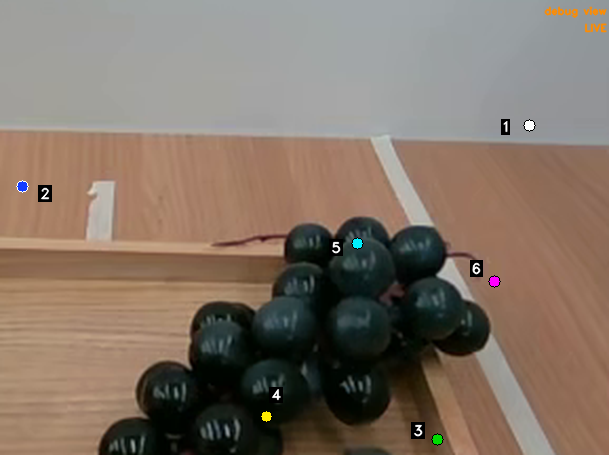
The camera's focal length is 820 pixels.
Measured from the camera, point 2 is 16.4 in away.
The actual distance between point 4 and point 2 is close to 9.2 in.
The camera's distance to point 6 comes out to 15.7 in.
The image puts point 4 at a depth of 9.6 in.
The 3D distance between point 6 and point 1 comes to 6.5 in.
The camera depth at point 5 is 11.1 in.
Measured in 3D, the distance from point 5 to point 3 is 2.8 in.
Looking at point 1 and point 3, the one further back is point 1.
